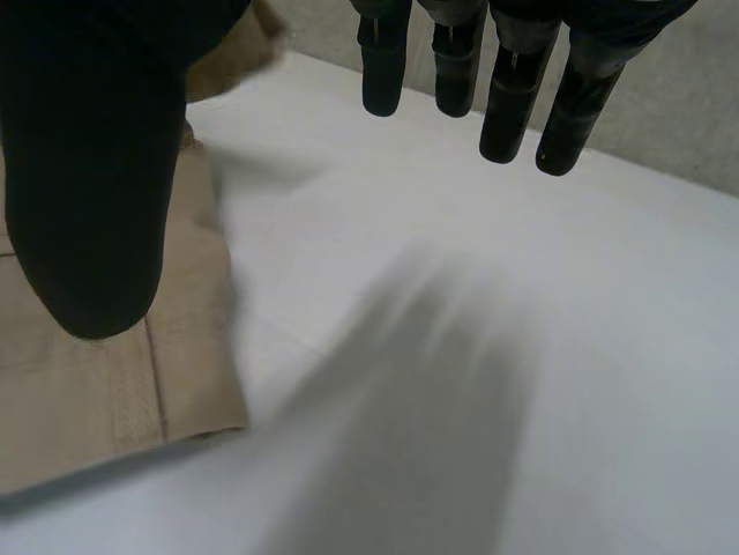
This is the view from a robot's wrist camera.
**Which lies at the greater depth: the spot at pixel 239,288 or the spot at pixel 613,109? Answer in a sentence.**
Of the spot at pixel 239,288 and the spot at pixel 613,109, the one farther from the camera is the spot at pixel 613,109.

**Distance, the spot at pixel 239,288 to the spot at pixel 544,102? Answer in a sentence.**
The direct distance between the spot at pixel 239,288 and the spot at pixel 544,102 works out to 498 mm.

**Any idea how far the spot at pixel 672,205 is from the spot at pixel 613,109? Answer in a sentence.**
The spot at pixel 672,205 and the spot at pixel 613,109 are 150 mm apart.

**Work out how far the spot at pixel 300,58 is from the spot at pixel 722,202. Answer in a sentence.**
The spot at pixel 300,58 and the spot at pixel 722,202 are 618 mm apart.

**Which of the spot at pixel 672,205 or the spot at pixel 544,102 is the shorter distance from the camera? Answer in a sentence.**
Between the spot at pixel 672,205 and the spot at pixel 544,102, the lens is nearest to the spot at pixel 672,205.

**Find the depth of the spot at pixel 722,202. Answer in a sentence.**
The spot at pixel 722,202 is at a depth of 536 mm.

